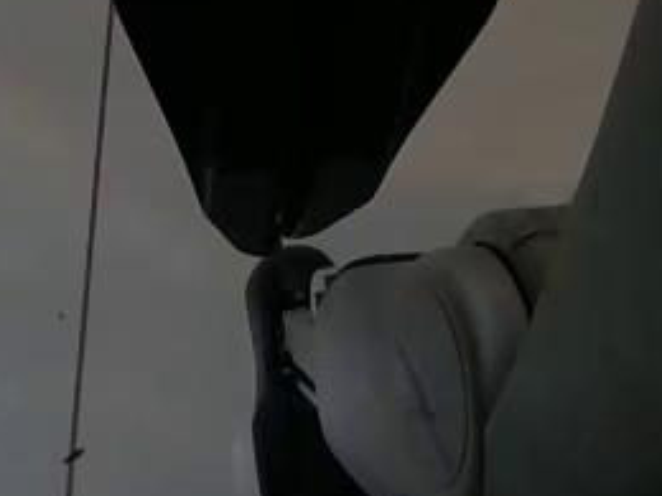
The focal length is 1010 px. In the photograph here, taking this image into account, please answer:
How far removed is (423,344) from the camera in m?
0.252

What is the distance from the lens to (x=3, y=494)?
1.787ft

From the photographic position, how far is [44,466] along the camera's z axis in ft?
1.819

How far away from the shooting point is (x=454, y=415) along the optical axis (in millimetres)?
242

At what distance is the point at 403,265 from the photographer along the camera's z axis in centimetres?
27.1

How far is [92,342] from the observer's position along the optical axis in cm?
58.2

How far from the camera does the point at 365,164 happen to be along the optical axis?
0.358ft

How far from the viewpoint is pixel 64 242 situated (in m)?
0.595

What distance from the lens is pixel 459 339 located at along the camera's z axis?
240 mm
